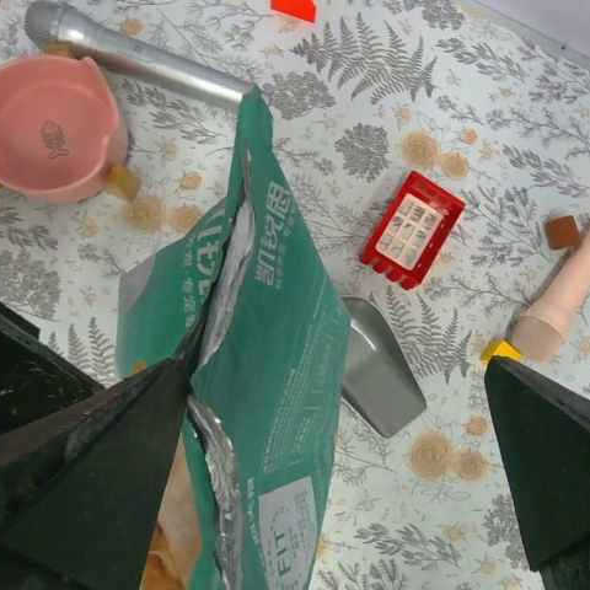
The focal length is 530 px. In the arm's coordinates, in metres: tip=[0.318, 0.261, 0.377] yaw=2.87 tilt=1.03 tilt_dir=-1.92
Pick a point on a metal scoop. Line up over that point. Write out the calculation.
Metal scoop: pixel (381, 390)
Spot straight below the gripper: (311, 371)
Gap right in the image ≈ 0.086 m
Gap up in the image ≈ -0.014 m
Image right, in the arm's axes = (cos(yaw), sin(yaw)) = (cos(2.87), sin(2.87)) = (-0.963, 0.268)
Image up, in the arm's axes = (-sin(yaw), cos(yaw)) = (-0.268, -0.963)
Move = gap right · image right + gap up · image up = 0.086 · (-0.963, 0.268) + (-0.014) · (-0.268, -0.963) = (-0.079, 0.037) m
Goal = tip + move = (0.318, 0.261) + (-0.079, 0.037) = (0.239, 0.298) m
Length of the move = √((-0.079)² + 0.037²) = 0.087 m
Lined up before moving (within 0.02 m)? 0.087 ≥ 0.02, so no
